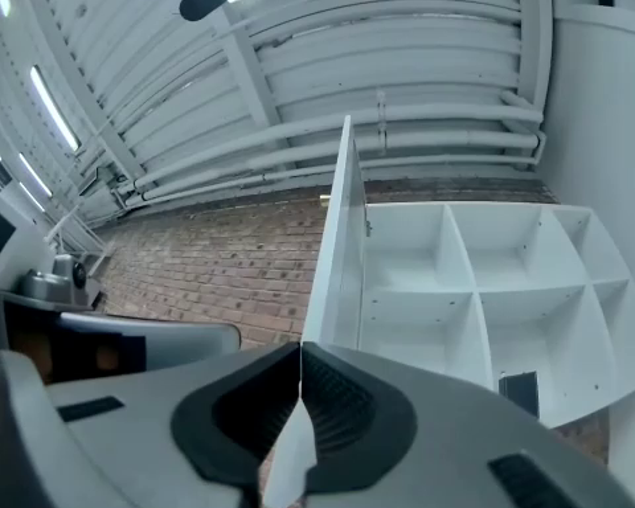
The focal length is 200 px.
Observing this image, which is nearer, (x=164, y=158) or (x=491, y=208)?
(x=491, y=208)

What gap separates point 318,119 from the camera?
3.276ft

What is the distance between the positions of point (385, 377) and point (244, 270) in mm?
1051

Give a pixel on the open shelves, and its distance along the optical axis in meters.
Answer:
(478,298), 0.391 meters

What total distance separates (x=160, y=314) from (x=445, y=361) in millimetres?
1380

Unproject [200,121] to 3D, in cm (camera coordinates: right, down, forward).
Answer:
(-103.1, -118.5, 140.7)

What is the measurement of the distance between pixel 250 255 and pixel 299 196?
55.6 cm

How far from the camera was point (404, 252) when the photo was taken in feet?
2.614

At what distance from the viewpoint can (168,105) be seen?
4.192ft

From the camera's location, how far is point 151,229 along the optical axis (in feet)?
5.530

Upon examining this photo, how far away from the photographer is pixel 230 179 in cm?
142.9

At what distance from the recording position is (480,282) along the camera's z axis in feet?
2.079

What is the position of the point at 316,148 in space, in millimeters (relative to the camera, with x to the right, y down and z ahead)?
(1, -644, 1137)

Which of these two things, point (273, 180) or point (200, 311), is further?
point (273, 180)

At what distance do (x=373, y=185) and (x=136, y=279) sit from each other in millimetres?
1892

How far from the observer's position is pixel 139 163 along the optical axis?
1.840 m

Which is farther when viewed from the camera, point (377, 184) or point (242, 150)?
point (242, 150)

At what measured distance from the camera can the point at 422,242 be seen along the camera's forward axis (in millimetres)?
745
